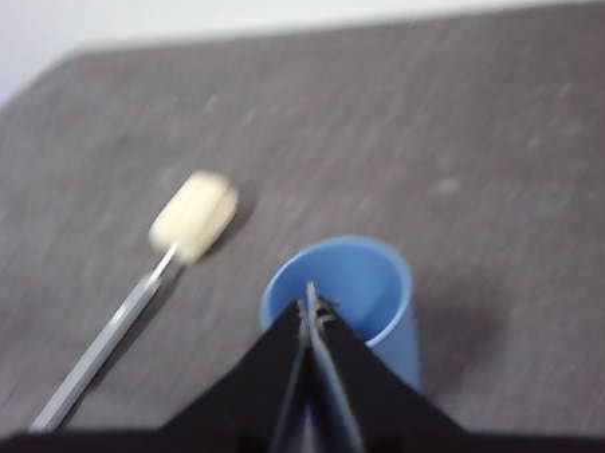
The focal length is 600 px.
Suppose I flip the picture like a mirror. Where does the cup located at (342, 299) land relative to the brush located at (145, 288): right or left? left
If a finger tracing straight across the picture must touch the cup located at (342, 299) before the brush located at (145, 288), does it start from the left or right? right
